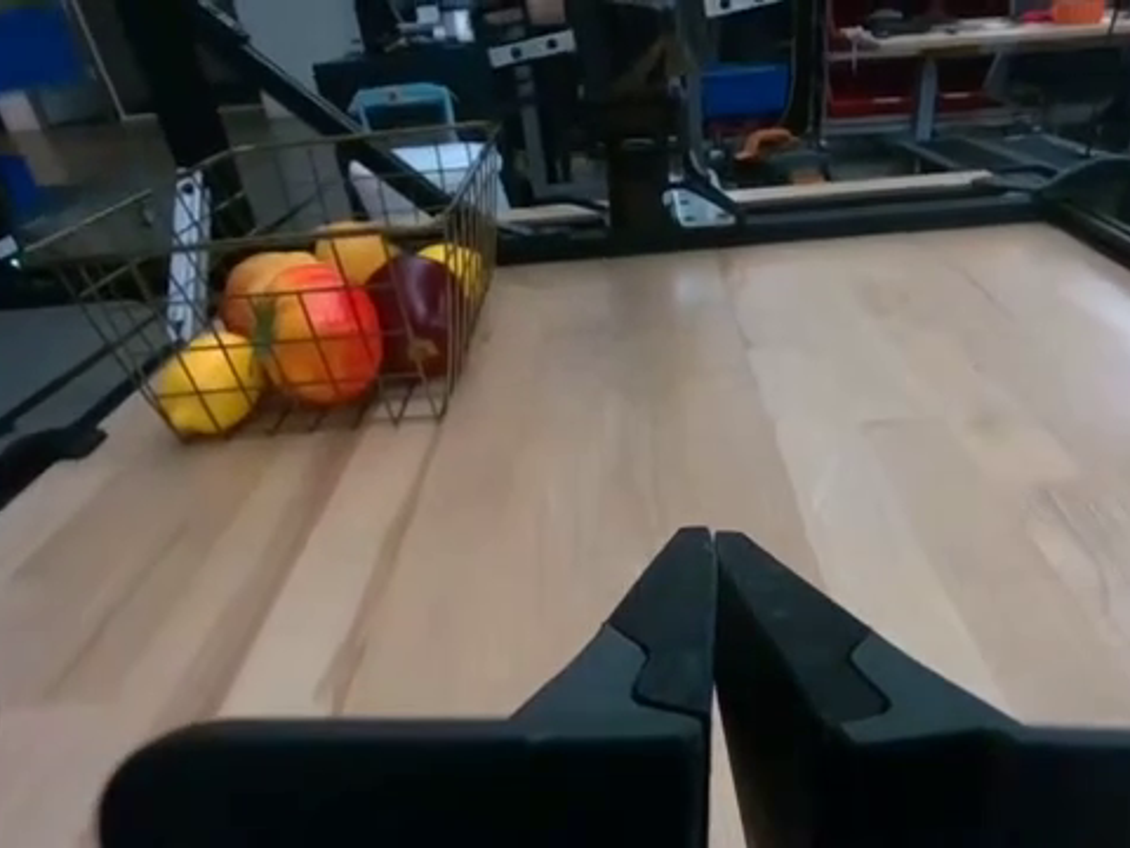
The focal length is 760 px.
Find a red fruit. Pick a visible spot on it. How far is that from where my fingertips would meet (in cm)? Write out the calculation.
Where the fingertips would meet: at (725, 557), depth ~ 10.9 cm
Red fruit: at (415, 286), depth ~ 48.3 cm
Forward = object depth - fingertip depth = 48.3 - 10.9 = 37.4 cm
Right of the fingertips ~ -16.0 cm
Down from the fingertips ~ -10.8 cm
Straight-line distance = sqrt(forward**2 + right**2 + down**2) = sqrt(37.4**2 + (-16.0)**2 + (-10.8)**2) = 42.1 cm
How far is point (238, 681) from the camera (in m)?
0.29
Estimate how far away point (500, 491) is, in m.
0.39
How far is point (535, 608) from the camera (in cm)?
31.4
